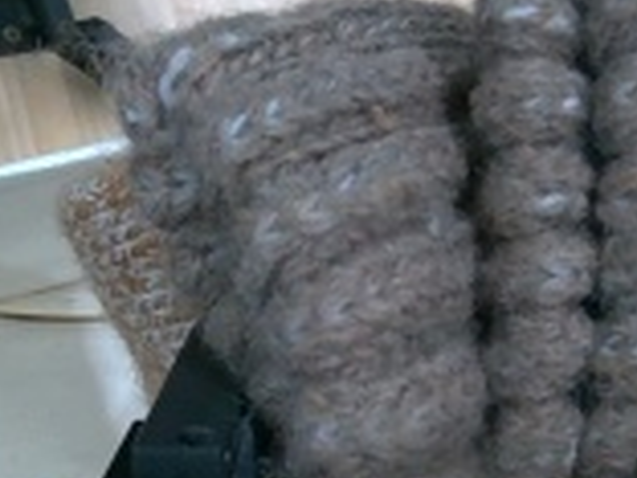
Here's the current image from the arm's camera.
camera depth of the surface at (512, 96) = 3 inches
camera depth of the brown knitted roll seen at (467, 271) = 3 inches
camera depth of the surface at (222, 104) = 3 inches
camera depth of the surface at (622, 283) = 3 inches
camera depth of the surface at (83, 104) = 14 inches
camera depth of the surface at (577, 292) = 3 inches
